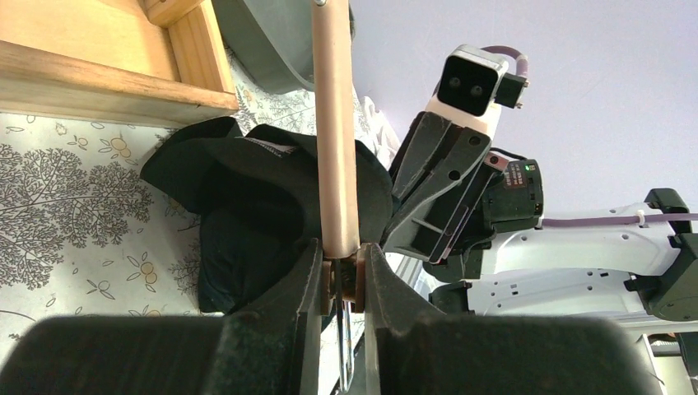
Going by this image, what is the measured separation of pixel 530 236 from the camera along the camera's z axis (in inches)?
14.53

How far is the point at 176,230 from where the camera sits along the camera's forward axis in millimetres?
289

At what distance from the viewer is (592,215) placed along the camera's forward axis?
37.4 cm

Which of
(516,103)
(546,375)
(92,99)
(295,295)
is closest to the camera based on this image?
(546,375)

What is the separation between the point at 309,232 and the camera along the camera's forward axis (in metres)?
0.18

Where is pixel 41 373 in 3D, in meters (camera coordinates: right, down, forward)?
(-0.027, 0.015, 0.031)

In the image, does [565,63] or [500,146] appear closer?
[565,63]

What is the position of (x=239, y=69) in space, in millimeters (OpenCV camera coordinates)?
(-131, -155, 418)

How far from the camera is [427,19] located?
71.4 cm

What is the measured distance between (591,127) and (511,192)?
1.597ft

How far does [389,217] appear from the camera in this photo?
0.20 meters

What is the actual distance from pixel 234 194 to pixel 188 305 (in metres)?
0.12

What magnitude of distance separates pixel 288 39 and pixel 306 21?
0.331 ft

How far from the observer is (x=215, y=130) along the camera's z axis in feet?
1.00

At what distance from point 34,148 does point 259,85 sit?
0.27 meters

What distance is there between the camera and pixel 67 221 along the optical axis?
22.2cm

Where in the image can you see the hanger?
[333,123]

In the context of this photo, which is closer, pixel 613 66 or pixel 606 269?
pixel 606 269
